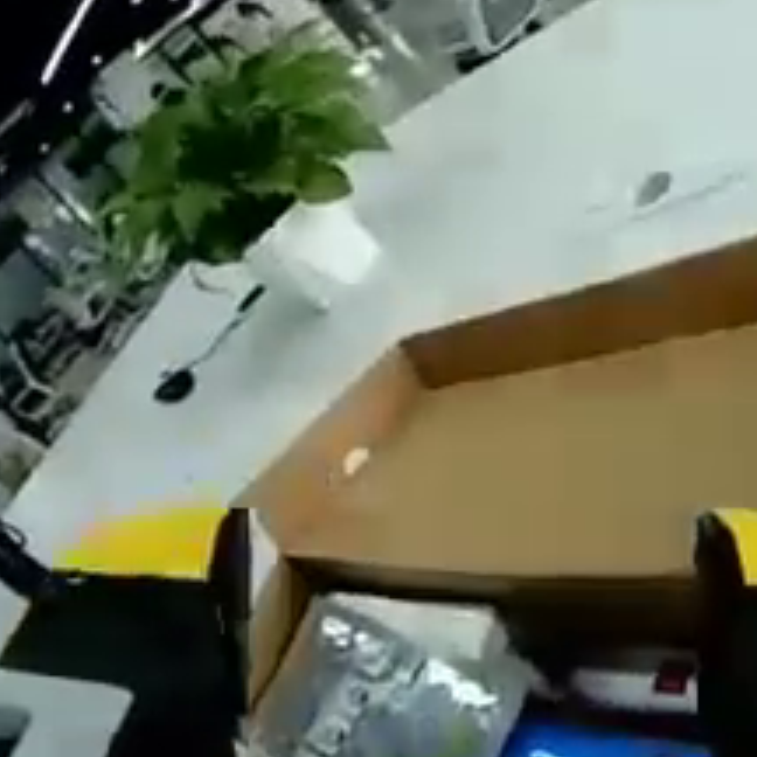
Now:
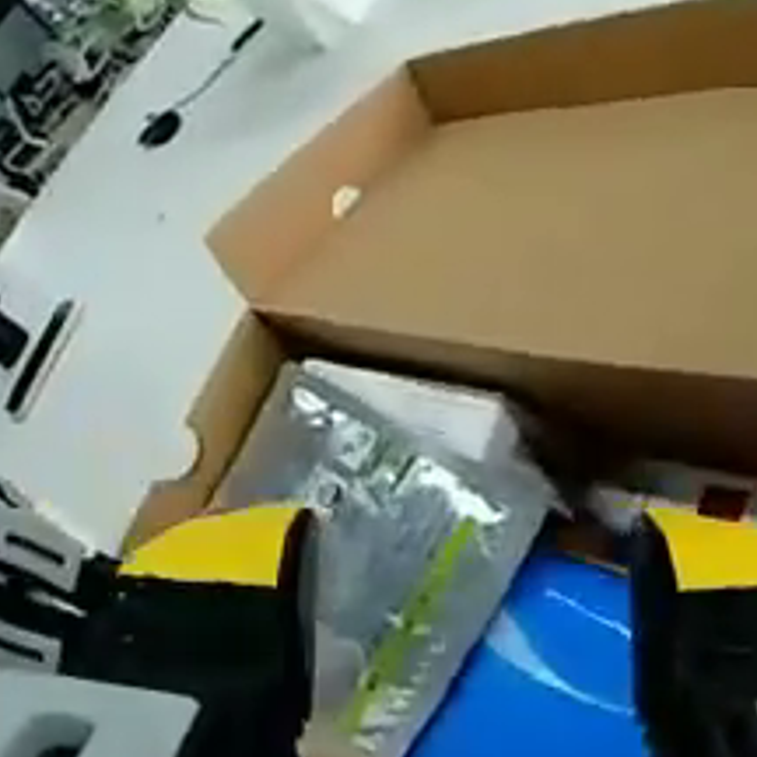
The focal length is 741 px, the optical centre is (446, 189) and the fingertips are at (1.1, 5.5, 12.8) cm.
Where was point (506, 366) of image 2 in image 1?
[494, 585]
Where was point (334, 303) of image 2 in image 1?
[351, 546]
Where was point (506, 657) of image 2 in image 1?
out of view
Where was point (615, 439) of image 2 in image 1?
[587, 633]
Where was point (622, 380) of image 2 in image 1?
[587, 587]
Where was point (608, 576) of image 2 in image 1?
[588, 734]
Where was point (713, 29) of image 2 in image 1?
[651, 293]
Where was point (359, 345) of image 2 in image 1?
[374, 578]
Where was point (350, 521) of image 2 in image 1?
[377, 718]
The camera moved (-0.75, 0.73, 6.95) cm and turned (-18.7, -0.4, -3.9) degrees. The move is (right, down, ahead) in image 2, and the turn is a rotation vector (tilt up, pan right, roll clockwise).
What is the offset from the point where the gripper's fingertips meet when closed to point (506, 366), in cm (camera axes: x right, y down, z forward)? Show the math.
Match in image 1: (494, 585)
Lens distortion: too large to triangulate
Depth ≈ 25.1 cm
Right of the camera = (x - centre x) × depth / focal length = (506 - 446) × 25.1 / 741 = 2.0 cm
Down from the camera = (y - centre y) × depth / focal length = (366 - 189) × 25.1 / 741 = 6.0 cm
From the fingertips = (right, down, depth) - fingertips = (2.0, 6.0, 25.1) - (1.1, 5.5, 12.8) = (0.9, 0.5, 12.3) cm
Between the fingers? no
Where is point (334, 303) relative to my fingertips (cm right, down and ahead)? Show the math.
Match in image 1: (351, 546)
Lens distortion: too large to triangulate
Depth ≈ 36.2 cm
Right of the camera ≈ -5.6 cm
Down from the camera ≈ 5.7 cm
From the fingertips = (right, down, depth) - fingertips = (-5.6, 5.7, 36.2) - (1.1, 5.5, 12.8) = (-6.7, 0.2, 23.4) cm
Between the fingers? no
